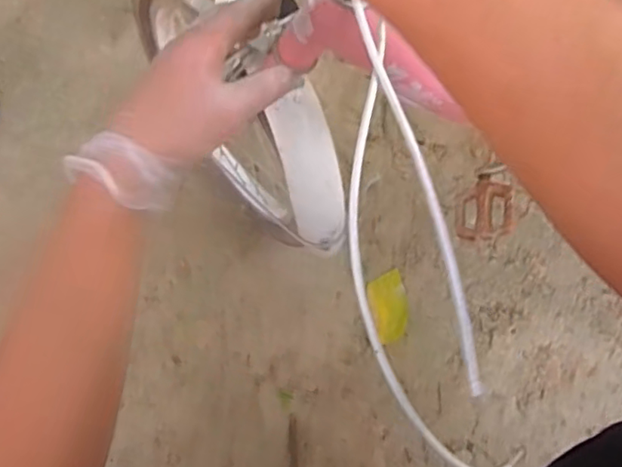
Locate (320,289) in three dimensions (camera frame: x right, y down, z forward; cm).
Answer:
(1.3, 8.7, 86.2)

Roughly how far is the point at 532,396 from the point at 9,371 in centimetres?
68.2

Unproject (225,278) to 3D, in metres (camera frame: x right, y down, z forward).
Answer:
(-0.130, 0.072, 0.865)

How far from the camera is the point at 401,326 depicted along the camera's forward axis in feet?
2.73

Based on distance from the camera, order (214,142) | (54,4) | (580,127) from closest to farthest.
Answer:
1. (580,127)
2. (214,142)
3. (54,4)

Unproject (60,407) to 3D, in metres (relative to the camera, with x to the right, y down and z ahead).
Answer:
(-0.149, 0.104, 0.333)

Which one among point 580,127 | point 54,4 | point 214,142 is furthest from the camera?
point 54,4

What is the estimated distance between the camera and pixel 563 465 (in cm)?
41.9

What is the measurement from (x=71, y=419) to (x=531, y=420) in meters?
0.64

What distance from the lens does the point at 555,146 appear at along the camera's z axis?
0.21 metres

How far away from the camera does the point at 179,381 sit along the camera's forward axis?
801 millimetres

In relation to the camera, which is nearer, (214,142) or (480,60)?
(480,60)

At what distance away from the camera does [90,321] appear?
0.34 m

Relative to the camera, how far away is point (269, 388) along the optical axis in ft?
2.61

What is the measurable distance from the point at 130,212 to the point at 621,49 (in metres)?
0.26

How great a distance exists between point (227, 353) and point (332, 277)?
19.2 centimetres

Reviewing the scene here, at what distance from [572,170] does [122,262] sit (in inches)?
9.89

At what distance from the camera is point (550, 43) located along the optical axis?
202 mm

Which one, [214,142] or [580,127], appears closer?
[580,127]

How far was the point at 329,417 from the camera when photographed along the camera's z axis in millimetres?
781

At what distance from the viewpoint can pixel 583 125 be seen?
204 millimetres

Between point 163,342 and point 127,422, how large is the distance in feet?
0.39
